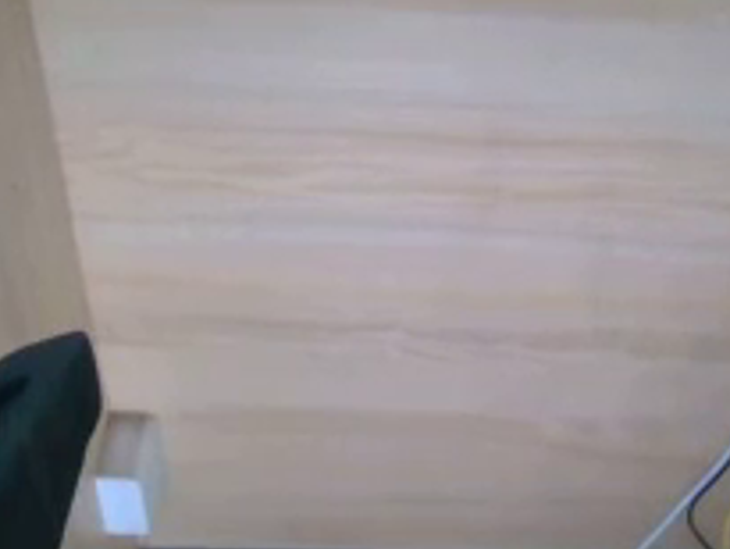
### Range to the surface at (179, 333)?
1.013 m

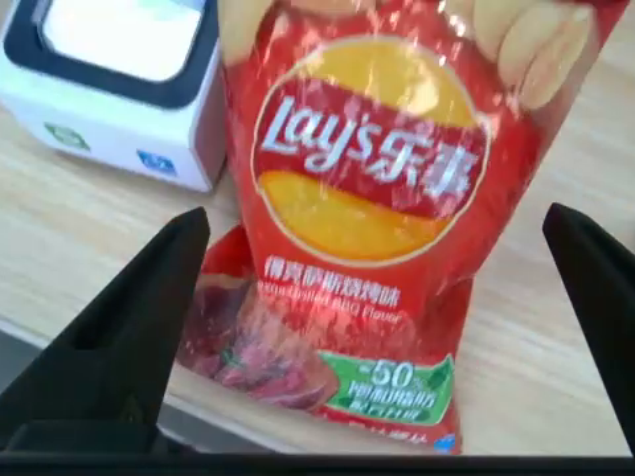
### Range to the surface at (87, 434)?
0.063 m

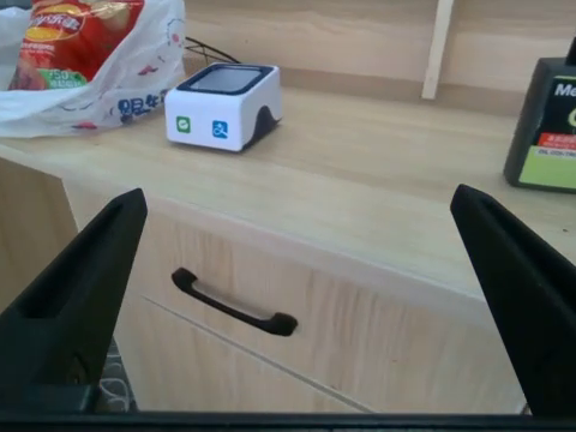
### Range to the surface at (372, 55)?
0.687 m

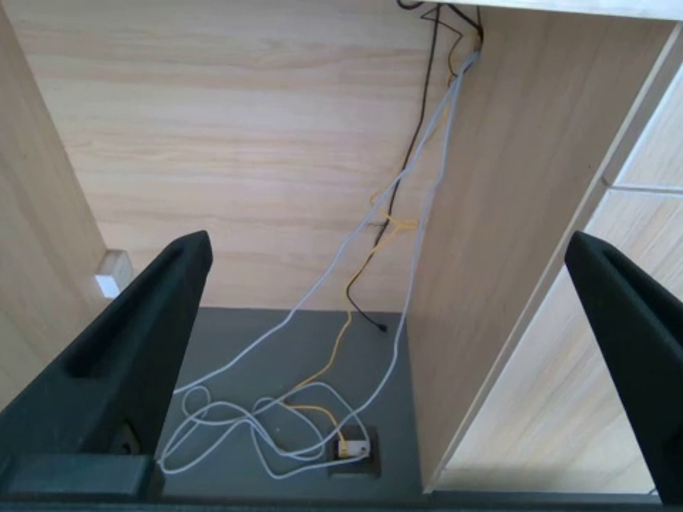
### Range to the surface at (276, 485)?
0.972 m

